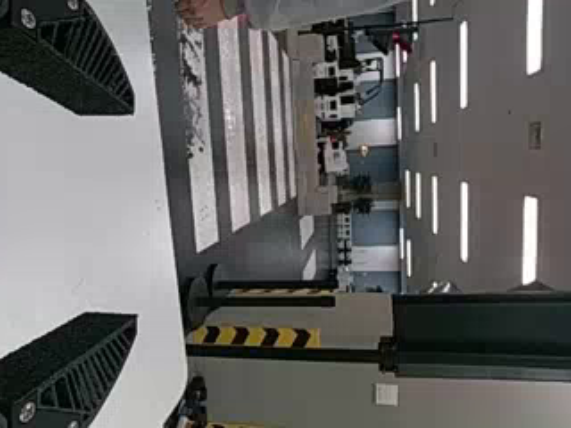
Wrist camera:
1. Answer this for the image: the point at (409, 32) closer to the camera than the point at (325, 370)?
no
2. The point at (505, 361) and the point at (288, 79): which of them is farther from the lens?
point at (288, 79)
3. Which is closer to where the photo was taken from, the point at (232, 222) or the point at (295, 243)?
point at (232, 222)
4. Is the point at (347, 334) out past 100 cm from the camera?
yes
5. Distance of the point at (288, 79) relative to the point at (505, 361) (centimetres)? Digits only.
539
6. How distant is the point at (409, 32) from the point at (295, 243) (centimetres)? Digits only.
367
